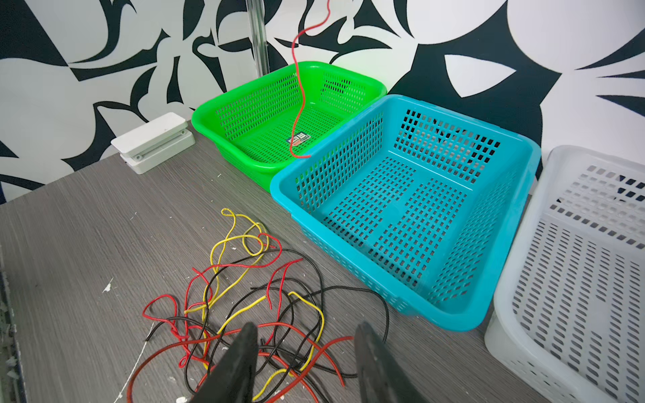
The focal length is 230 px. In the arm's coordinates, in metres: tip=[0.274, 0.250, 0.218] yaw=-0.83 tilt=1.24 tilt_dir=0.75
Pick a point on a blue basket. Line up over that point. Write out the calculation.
Blue basket: pixel (406, 193)
Where the gripper would land: (318, 399)
Gap right in the image ≈ 0.167 m
Gap up in the image ≈ 0.276 m
Image right, in the arm's axes = (cos(yaw), sin(yaw)) = (cos(-0.83), sin(-0.83)) = (0.675, -0.738)
Image up, in the arm's axes = (-sin(yaw), cos(yaw)) = (0.738, 0.675)
Move = gap right × image right + gap up × image up = 0.167 × (0.675, -0.738) + 0.276 × (0.738, 0.675) = (0.316, 0.063) m
Target = tip + move = (0.274, 0.250) + (0.316, 0.063) = (0.590, 0.313) m
Length of the move = √(0.316² + 0.063²) = 0.322 m
Already lined up (within 0.02 m)? 0.322 ≥ 0.02, so no
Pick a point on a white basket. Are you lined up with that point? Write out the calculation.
White basket: pixel (565, 332)
Where the gripper would land: (318, 399)
Gap right in the image ≈ 0.303 m
Gap up in the image ≈ 0.062 m
Image right, in the arm's axes = (cos(yaw), sin(yaw)) = (cos(-0.83), sin(-0.83)) = (0.675, -0.738)
Image up, in the arm's axes = (-sin(yaw), cos(yaw)) = (0.738, 0.675)
Move = gap right × image right + gap up × image up = 0.303 × (0.675, -0.738) + 0.062 × (0.738, 0.675) = (0.250, -0.182) m
Target = tip + move = (0.274, 0.250) + (0.250, -0.182) = (0.524, 0.068) m
Length of the move = √(0.250² + (-0.182)²) = 0.309 m
Lined up (within 0.02 m)? 0.309 ≥ 0.02, so no
